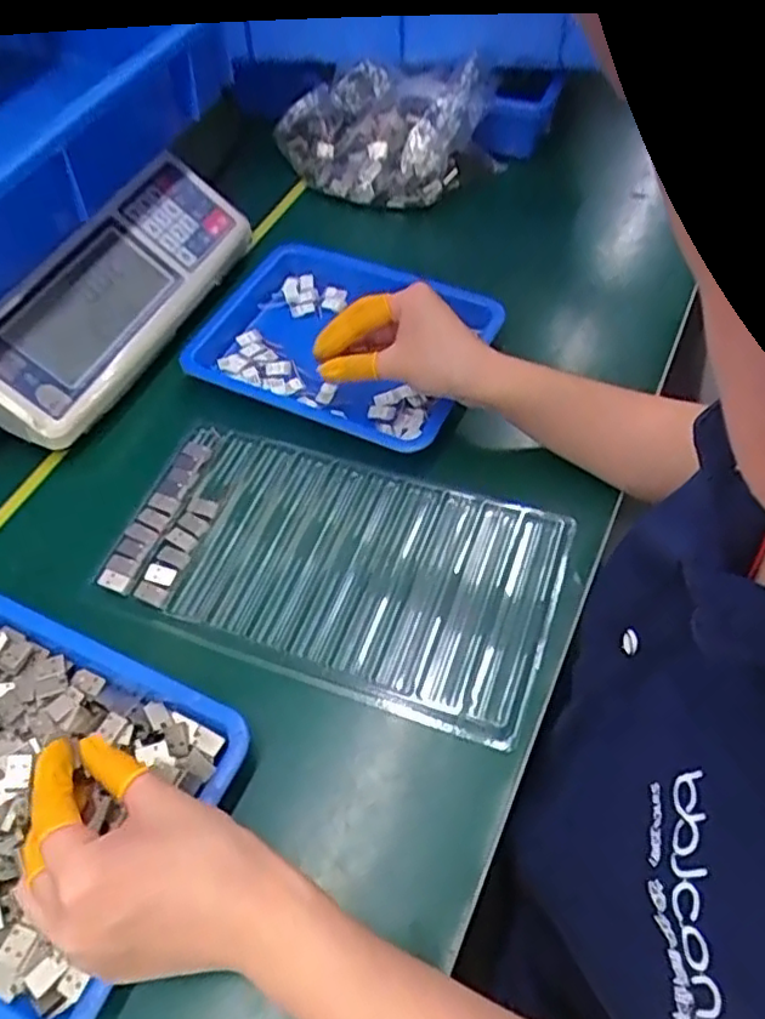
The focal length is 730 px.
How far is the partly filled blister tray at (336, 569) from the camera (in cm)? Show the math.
Opposite edges: (138, 507), (546, 643)
Physical size ≈ 28.6 cm
Size in the image = √((546 - 138)² + (643 - 507)²) = 430 px
Depth = focal length × physical size / size in the image = 730 × 28.6 / 430 = 48.6 cm
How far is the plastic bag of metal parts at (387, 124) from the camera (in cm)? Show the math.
Opposite edges: (273, 132), (479, 123)
Physical size ≈ 19.2 cm
Size in the image = √((479 - 273)² + (132 - 123)²) = 206 px
Depth = focal length × physical size / size in the image = 730 × 19.2 / 206 = 68.0 cm
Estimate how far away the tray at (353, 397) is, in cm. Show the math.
Opposite edges: (200, 328), (447, 417)
Physical size ≈ 21.3 cm
Size in the image = √((447 - 200)² + (417 - 328)²) = 263 px
Depth = focal length × physical size / size in the image = 730 × 21.3 / 263 = 59.1 cm
